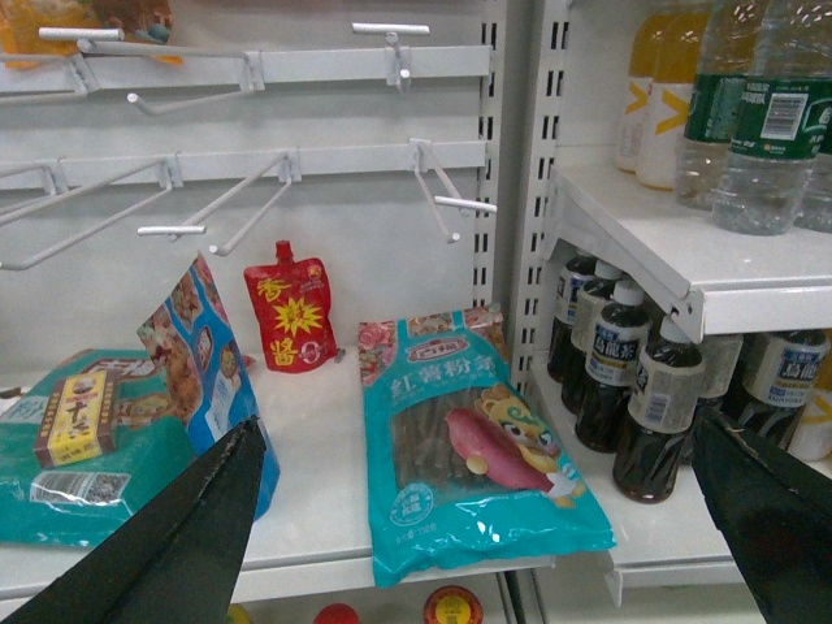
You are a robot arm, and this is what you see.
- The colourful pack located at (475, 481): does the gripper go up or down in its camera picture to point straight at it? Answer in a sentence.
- To aim directly at the colourful pack located at (475, 481), the end effector must shift, in its own camera frame, down.
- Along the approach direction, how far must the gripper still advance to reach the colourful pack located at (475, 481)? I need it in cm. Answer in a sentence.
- In the pointing direction, the distance still to close between the jaws and the colourful pack located at (475, 481) is 26 cm.
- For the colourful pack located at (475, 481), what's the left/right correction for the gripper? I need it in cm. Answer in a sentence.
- Measured left/right from the fingertips, the colourful pack located at (475, 481) sits 4 cm right.
